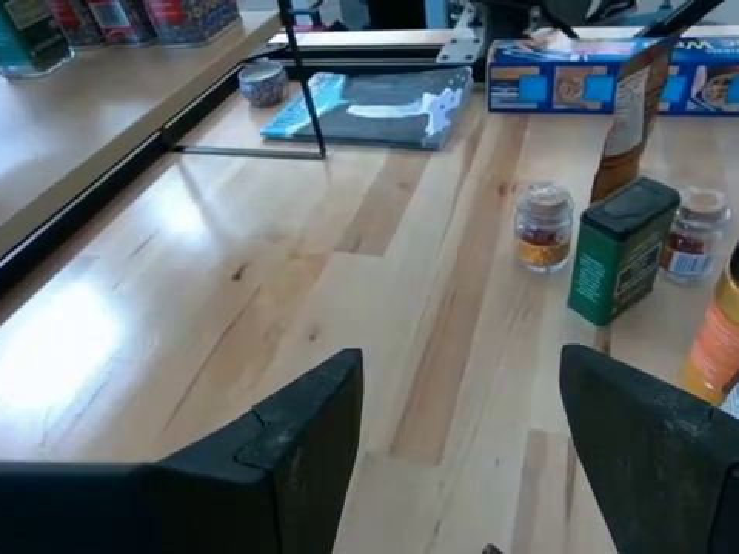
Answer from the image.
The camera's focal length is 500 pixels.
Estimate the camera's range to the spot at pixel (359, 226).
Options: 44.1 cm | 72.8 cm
44.1 cm
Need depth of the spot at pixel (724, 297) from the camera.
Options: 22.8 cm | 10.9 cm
22.8 cm
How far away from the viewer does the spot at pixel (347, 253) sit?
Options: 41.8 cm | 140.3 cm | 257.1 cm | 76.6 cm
41.8 cm
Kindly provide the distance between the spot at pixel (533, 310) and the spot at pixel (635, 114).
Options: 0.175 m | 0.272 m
0.175 m
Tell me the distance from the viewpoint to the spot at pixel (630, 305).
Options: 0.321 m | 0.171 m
0.321 m
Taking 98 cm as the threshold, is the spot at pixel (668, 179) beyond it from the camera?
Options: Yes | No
No
